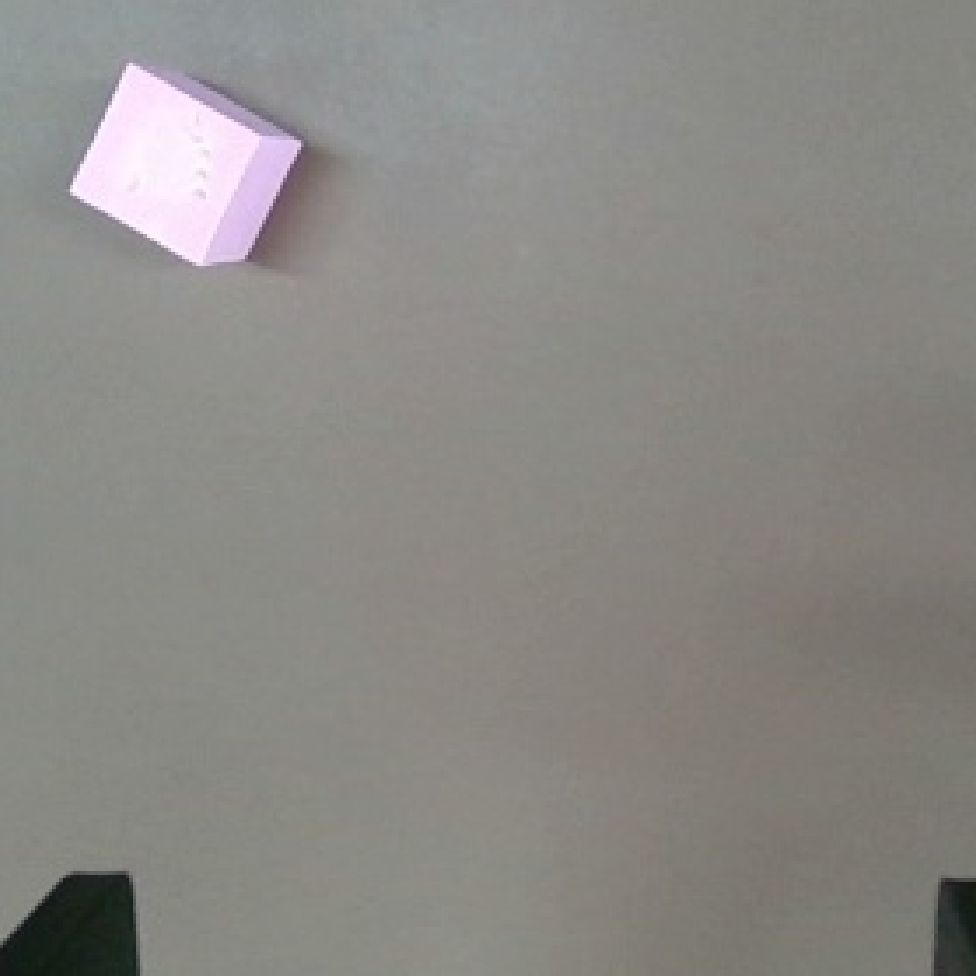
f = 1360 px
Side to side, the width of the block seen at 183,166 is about 7.4 centimeters.
